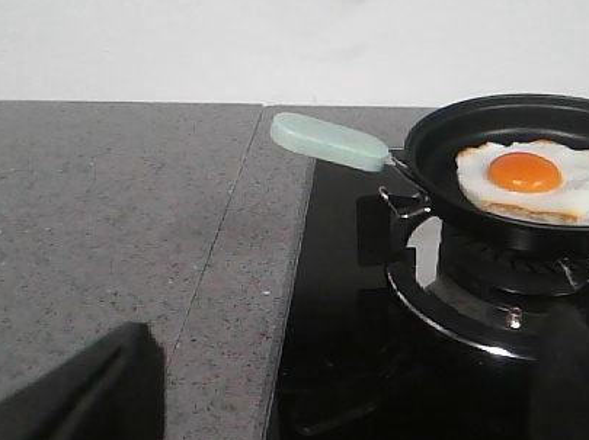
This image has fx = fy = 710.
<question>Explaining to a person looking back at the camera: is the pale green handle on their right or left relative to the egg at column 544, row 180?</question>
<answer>Right</answer>
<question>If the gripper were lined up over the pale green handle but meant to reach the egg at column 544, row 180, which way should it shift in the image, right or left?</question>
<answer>Right</answer>
